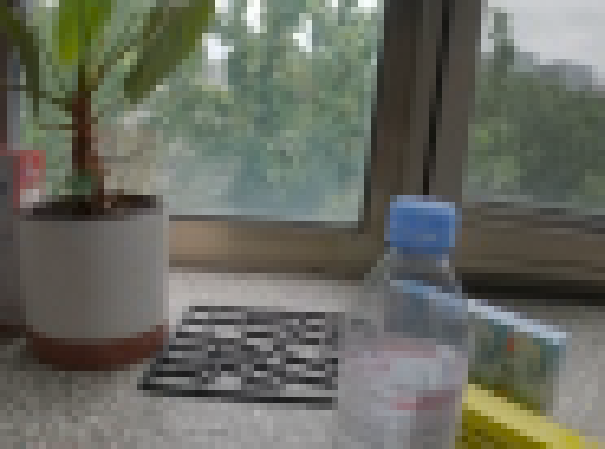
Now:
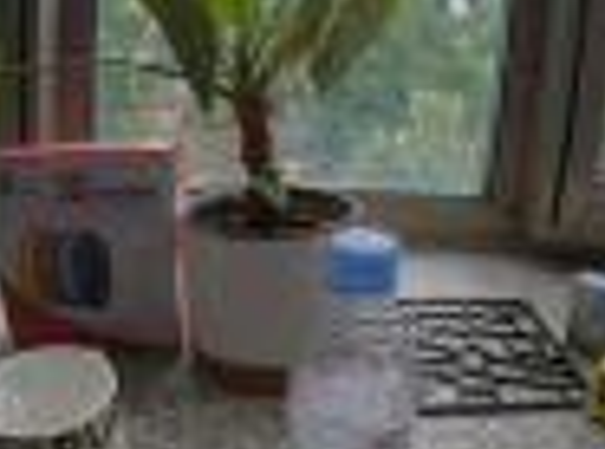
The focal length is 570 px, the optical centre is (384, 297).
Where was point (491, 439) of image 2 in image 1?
[248, 422]
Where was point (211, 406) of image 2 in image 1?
[21, 371]
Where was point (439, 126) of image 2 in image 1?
[315, 156]
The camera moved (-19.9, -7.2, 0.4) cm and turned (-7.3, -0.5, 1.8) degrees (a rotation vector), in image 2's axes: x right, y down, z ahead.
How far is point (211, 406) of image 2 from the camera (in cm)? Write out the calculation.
Same point in image 1: (21, 371)
Lens distortion: too large to triangulate
Estimated depth ≈ 47.9 cm
